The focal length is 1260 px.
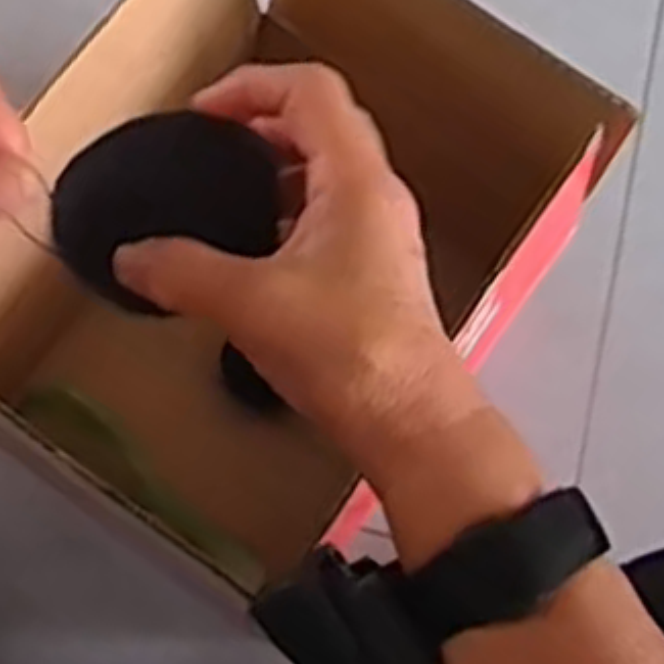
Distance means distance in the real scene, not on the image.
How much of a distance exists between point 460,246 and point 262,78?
27.4cm

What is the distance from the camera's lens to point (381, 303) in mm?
383

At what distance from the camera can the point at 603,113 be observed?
2.271 feet

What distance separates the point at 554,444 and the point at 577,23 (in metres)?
0.325

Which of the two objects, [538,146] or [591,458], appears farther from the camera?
[591,458]

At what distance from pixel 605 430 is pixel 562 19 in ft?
1.045

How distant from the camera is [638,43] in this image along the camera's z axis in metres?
0.998

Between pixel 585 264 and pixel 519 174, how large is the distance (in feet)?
0.937

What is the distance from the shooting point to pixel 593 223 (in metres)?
0.954

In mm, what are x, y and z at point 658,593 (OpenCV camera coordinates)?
(119, 96, 474)

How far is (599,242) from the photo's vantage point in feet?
3.111

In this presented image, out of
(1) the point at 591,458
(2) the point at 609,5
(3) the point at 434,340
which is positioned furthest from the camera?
(2) the point at 609,5

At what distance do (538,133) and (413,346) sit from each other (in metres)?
0.327

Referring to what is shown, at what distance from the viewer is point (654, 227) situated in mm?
938

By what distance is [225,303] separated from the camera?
0.384 meters

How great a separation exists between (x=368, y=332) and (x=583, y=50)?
671 mm

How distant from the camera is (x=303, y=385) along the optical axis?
379mm

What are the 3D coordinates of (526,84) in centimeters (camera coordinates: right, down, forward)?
(10.2, -13.1, 68.6)

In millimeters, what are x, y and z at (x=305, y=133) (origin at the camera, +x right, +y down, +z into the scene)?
(-9, -64, 409)

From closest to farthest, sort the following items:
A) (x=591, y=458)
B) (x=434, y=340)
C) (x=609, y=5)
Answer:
(x=434, y=340)
(x=591, y=458)
(x=609, y=5)

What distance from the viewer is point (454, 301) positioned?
67.5cm

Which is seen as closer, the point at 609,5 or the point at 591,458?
the point at 591,458

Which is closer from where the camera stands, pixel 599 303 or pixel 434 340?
pixel 434 340
